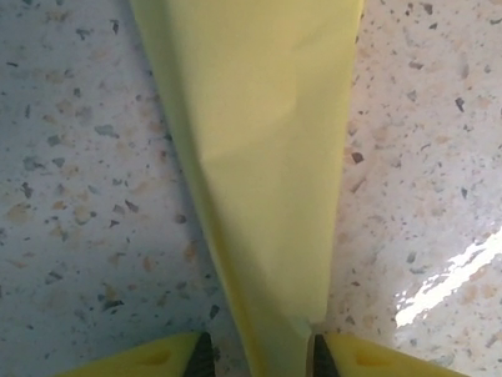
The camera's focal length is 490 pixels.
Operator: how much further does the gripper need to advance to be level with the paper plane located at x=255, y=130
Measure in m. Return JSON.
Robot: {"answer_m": 0.013}
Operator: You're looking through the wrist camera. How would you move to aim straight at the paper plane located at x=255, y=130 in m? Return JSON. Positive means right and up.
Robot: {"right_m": -0.001, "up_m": 0.041}
